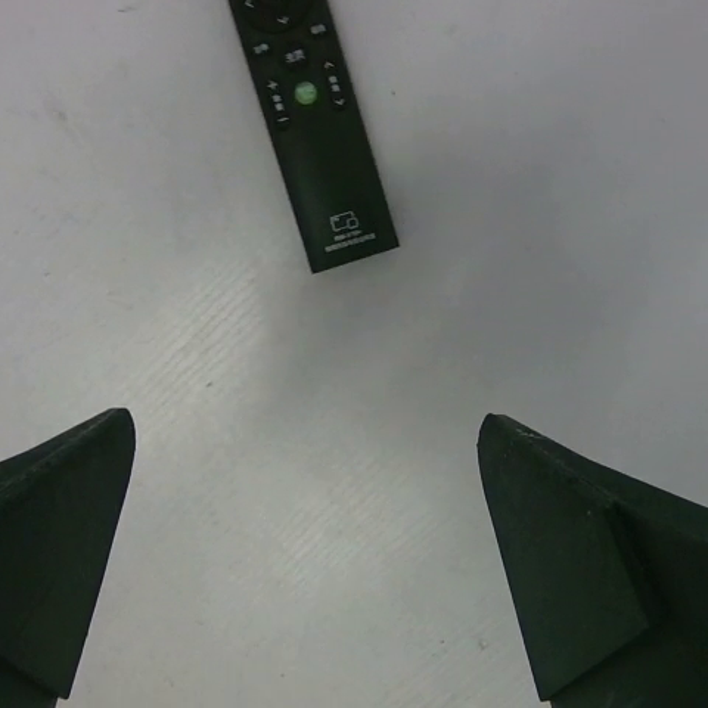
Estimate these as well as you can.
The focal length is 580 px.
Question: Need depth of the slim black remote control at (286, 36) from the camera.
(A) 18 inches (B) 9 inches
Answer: (B) 9 inches

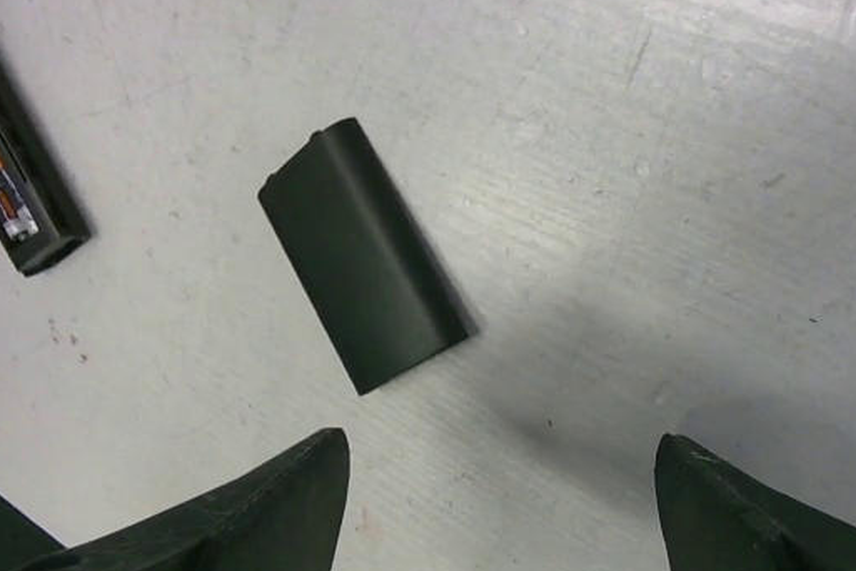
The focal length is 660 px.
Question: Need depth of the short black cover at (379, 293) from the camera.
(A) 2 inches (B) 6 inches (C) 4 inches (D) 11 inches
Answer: (B) 6 inches

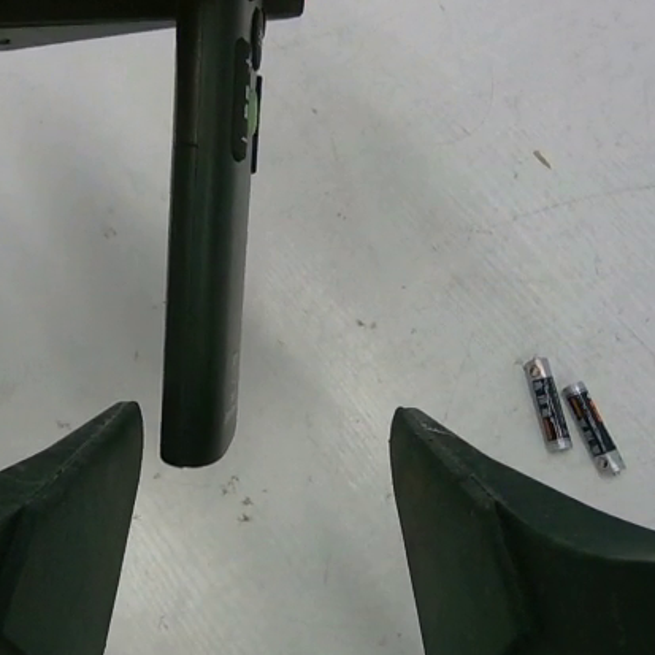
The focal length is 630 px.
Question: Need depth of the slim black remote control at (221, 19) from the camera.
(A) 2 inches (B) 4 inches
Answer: (B) 4 inches

